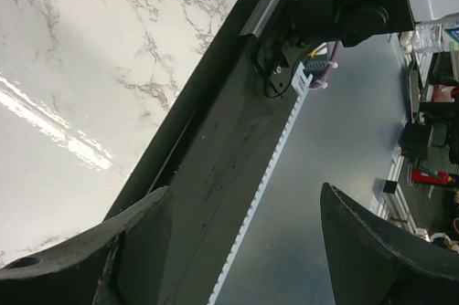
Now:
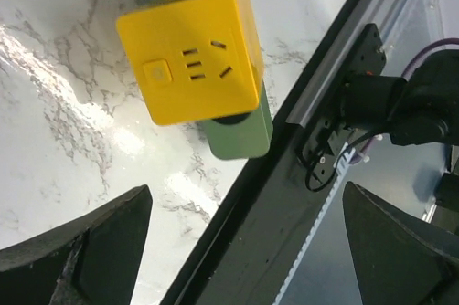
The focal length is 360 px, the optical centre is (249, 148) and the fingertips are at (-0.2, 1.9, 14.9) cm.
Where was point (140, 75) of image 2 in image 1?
out of view
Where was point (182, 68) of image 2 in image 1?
out of view
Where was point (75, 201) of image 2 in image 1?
[23, 49]
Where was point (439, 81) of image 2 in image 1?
out of view
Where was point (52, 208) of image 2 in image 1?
out of view
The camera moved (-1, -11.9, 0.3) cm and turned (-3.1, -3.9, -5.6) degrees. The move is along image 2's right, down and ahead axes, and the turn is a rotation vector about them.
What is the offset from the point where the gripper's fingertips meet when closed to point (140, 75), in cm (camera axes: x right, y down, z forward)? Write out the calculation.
Same point in image 1: out of view, so can't triangulate
Depth by eye ≈ 17.0 cm
Right of the camera = (x - centre x) × depth / focal length = (140 - 249) × 17.0 / 360 = -5.1 cm
Down from the camera = (y - centre y) × depth / focal length = (75 - 148) × 17.0 / 360 = -3.4 cm
Offset = (right, down, depth) - fingertips = (-5.1, -3.4, 17.0) - (-0.2, 1.9, 14.9) = (-4.9, -5.3, 2.1) cm
If I closed now, would that point be between the fingertips? no
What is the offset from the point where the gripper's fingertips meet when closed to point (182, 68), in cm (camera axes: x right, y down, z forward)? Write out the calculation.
Same point in image 1: out of view, so can't triangulate
Depth by eye ≈ 16.9 cm
Right of the camera = (x - centre x) × depth / focal length = (182 - 249) × 16.9 / 360 = -3.1 cm
Down from the camera = (y - centre y) × depth / focal length = (68 - 148) × 16.9 / 360 = -3.8 cm
Offset = (right, down, depth) - fingertips = (-3.1, -3.8, 16.9) - (-0.2, 1.9, 14.9) = (-2.9, -5.7, 2.0) cm
If I closed now, would that point be between the fingertips? no
